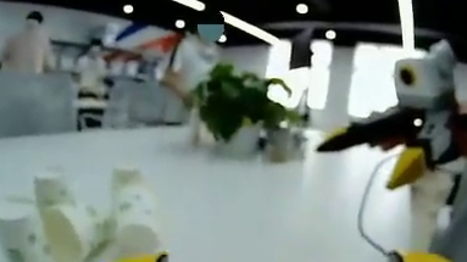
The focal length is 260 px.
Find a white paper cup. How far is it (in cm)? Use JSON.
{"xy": [53, 191], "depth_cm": 23.3}
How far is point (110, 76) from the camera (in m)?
4.330
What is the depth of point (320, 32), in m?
5.276
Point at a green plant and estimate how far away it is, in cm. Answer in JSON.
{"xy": [231, 100], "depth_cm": 77.0}
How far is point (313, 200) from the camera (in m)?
0.542
